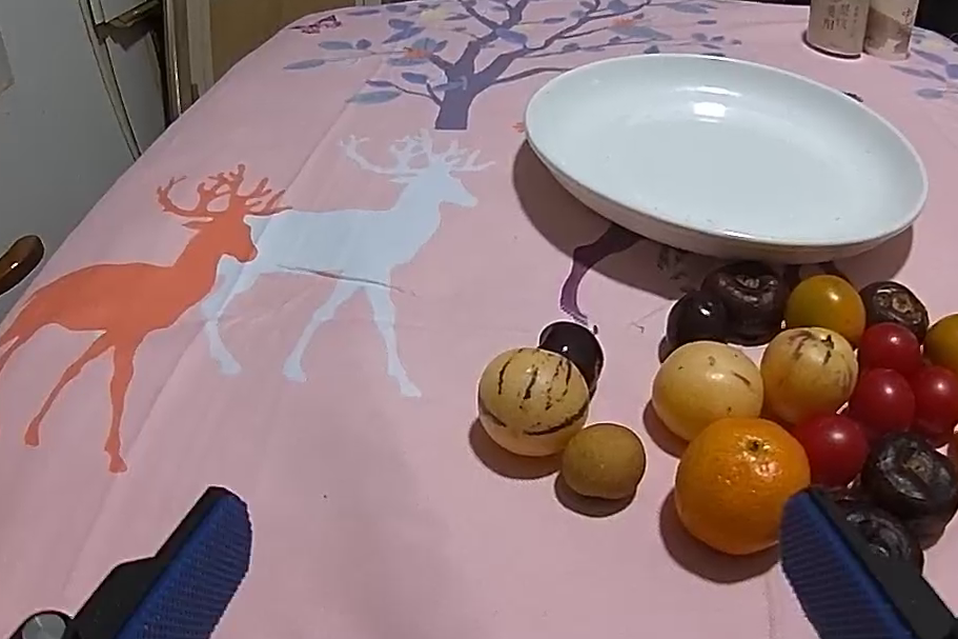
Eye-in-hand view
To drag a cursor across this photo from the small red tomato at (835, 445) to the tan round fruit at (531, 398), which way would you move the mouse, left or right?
Left

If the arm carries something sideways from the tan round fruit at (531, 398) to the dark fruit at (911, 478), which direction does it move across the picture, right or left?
Right

